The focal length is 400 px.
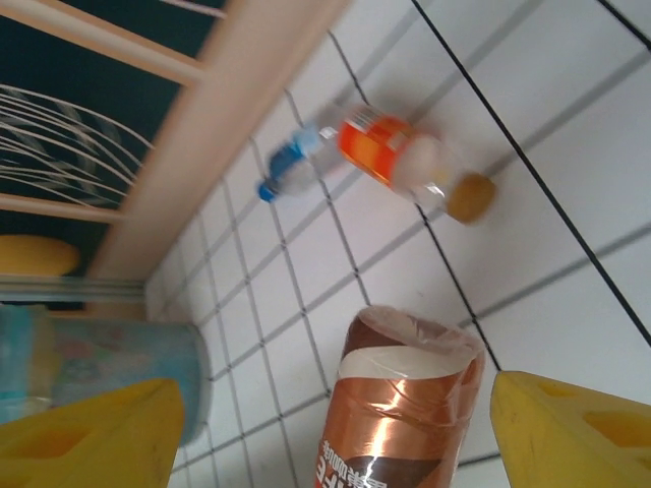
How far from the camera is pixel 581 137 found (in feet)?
0.94

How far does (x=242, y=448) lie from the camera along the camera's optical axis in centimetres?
56.8

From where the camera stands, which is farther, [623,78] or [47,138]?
[47,138]

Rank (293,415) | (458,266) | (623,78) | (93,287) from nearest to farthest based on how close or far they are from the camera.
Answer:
(623,78) → (458,266) → (293,415) → (93,287)

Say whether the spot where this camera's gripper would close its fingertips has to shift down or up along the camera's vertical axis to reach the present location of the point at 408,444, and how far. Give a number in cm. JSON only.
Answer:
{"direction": "down", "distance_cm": 3.7}

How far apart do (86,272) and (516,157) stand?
89.9cm

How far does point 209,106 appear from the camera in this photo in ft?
1.98

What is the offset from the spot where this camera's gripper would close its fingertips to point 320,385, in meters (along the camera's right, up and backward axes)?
(-0.007, -0.124, -0.370)

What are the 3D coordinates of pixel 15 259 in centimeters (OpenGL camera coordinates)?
(-60.4, -2.2, -77.6)

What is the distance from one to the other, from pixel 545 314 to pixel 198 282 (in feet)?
1.90

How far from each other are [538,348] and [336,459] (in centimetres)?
20.5

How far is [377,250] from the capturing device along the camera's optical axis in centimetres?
42.0

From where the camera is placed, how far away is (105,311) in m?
0.93

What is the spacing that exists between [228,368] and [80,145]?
40.4cm

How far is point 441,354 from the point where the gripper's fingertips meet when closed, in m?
0.07

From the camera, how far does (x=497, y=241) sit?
0.33 meters

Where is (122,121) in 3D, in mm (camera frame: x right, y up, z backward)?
(-297, 186, -585)

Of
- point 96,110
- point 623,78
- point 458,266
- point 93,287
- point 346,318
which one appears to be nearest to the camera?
point 623,78

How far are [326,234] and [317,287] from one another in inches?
2.53

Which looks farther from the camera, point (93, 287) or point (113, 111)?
point (93, 287)

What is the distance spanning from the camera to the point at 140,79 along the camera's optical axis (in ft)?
1.76

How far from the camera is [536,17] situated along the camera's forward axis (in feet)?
1.05

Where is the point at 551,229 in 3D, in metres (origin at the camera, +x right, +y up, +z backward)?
(0.169, 0.014, -0.297)

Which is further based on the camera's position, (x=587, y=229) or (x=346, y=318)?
(x=346, y=318)

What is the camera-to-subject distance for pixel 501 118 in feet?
1.09

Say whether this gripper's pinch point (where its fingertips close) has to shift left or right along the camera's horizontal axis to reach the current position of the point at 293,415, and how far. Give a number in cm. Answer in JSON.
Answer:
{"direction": "left", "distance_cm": 4.1}

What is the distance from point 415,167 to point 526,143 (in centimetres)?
8.8
